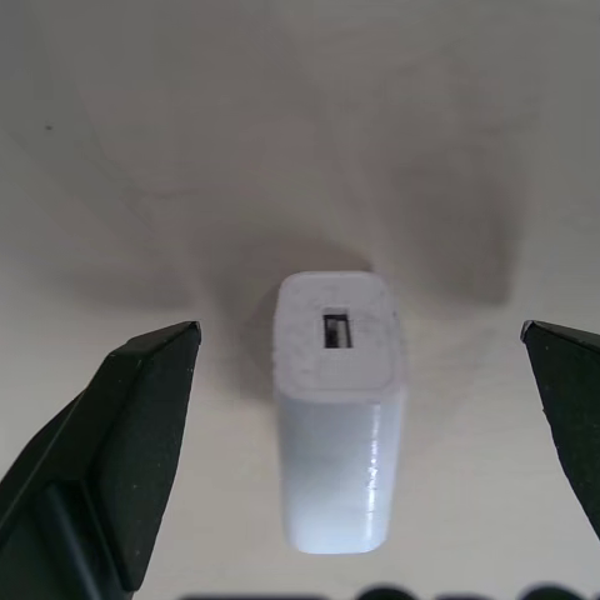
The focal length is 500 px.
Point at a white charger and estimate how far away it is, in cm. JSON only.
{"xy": [336, 406], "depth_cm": 8.2}
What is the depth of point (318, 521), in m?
0.101
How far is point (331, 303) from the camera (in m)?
0.094
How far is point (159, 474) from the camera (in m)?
0.079
